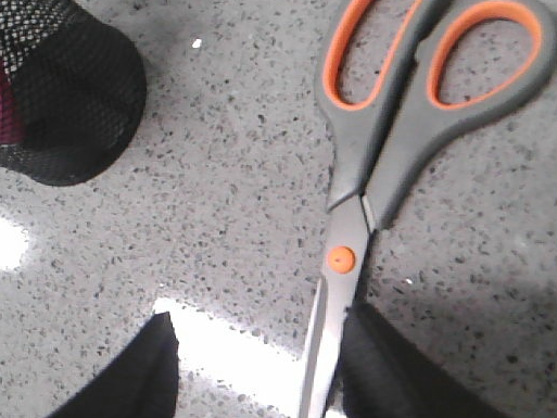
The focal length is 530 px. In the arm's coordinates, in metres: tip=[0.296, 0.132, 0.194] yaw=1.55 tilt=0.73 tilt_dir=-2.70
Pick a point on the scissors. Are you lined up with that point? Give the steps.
Scissors: at (387, 135)
Going straight down, the gripper lands at: (350, 348)
Error right in the image ~ 0.021 m
Error up in the image ~ 0.072 m
Image right, in the arm's axes = (cos(yaw), sin(yaw)) = (cos(1.55), sin(1.55)) = (0.021, 1.000)
Image up, in the arm's axes = (-sin(yaw), cos(yaw)) = (-1.000, 0.021)
Move = error right * image right + error up * image up = 0.021 * (0.021, 1.000) + 0.072 * (-1.000, 0.021) = (-0.072, 0.023) m
Goal = tip + move = (0.296, 0.132) + (-0.072, 0.023) = (0.224, 0.155) m
Distance to move = sqrt((-0.072)**2 + 0.023**2) = 0.076 m
Lined up (within 0.02 m)? 0.076 >= 0.02, so no
